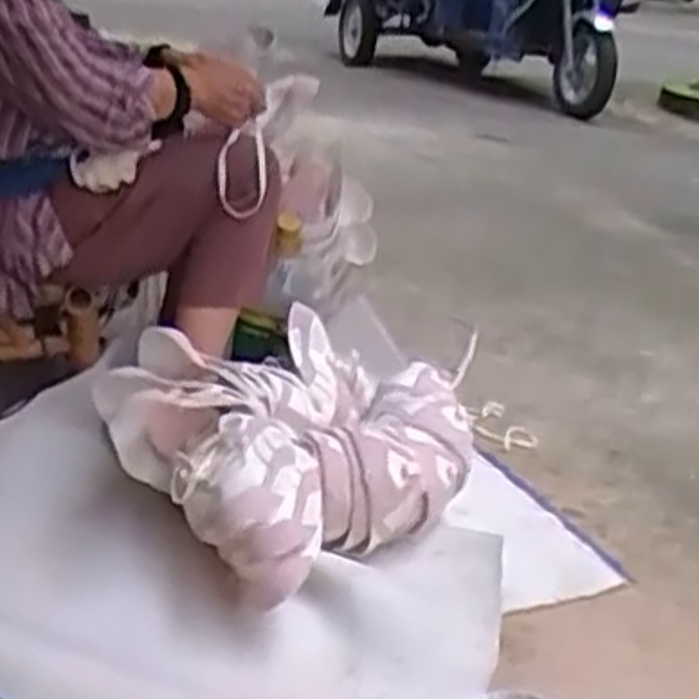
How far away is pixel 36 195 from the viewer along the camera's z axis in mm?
1413

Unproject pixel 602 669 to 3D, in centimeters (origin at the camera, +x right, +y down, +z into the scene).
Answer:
(28.7, 36.2, 124.5)

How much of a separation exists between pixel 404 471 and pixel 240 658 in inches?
11.82

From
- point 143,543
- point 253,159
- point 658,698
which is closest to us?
point 658,698

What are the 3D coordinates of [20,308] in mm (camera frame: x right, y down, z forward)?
(-441, -55, 1469)

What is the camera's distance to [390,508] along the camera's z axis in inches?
52.89

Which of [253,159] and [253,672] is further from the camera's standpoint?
[253,159]

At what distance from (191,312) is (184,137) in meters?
0.246

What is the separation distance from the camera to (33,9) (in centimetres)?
130.6

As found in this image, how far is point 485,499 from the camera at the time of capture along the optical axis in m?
1.621

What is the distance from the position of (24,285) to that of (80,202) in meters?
0.134

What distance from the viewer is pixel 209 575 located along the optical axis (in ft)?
4.270

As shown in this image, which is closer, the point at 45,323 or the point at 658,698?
the point at 658,698

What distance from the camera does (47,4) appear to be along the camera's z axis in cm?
131.6

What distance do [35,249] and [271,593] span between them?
0.562 m

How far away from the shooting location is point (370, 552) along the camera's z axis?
4.482 ft

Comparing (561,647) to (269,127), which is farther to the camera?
(269,127)

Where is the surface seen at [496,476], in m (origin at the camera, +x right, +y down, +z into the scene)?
(0.225, 0.196, 1.702)

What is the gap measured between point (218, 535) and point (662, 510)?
0.712 m

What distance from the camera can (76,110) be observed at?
4.403 feet

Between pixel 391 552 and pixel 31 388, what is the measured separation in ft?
1.836

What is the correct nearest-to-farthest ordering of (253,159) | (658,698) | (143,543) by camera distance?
(658,698) → (143,543) → (253,159)

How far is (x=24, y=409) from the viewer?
1.519m
